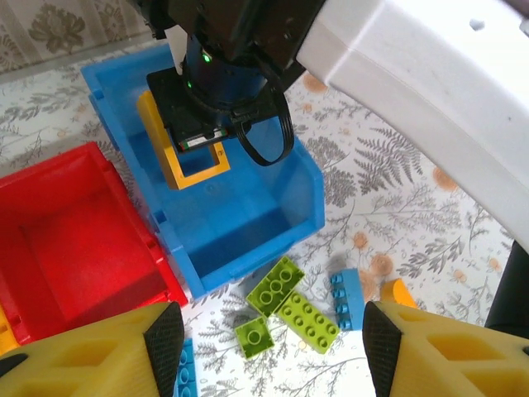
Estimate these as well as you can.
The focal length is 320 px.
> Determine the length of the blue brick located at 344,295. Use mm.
about 62 mm
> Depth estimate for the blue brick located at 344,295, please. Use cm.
about 34.7 cm
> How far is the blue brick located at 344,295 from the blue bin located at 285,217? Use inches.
about 4.4 in
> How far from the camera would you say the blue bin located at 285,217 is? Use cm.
about 39.4 cm
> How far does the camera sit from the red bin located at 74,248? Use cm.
about 34.3 cm
